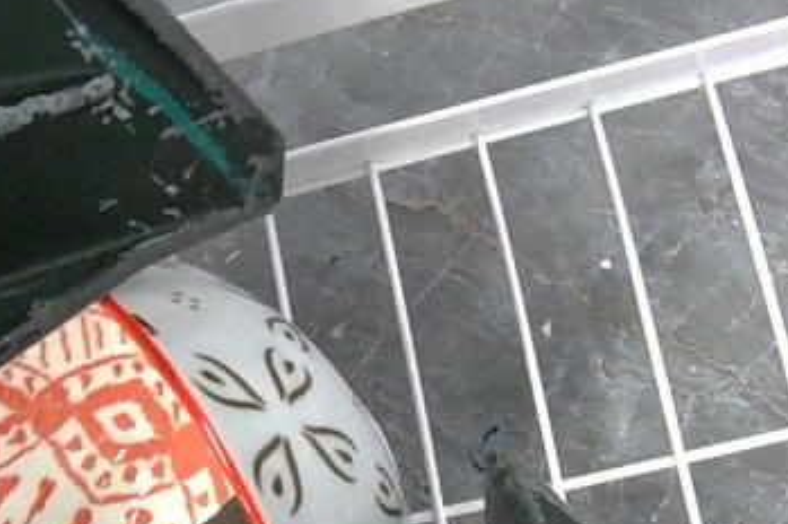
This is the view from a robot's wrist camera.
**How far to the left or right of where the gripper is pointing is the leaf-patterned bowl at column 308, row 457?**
0.5 inches left.

